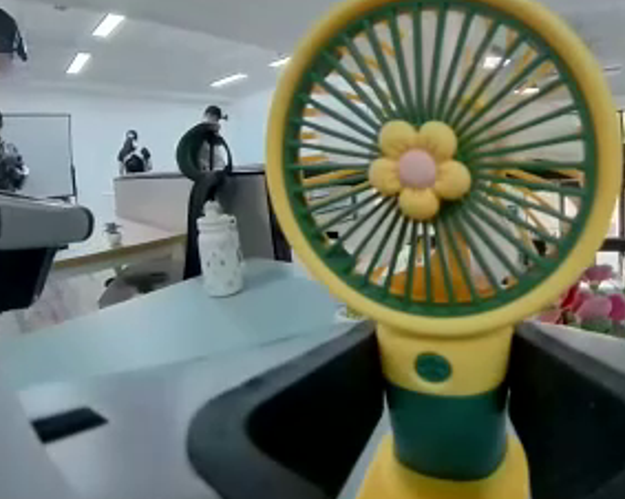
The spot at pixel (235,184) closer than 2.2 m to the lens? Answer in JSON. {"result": true}
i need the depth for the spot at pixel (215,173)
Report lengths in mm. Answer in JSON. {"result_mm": 1004}
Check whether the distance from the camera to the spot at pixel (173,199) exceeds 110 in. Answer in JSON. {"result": false}
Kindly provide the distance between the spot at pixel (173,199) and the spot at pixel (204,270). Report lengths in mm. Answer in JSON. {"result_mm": 1003}
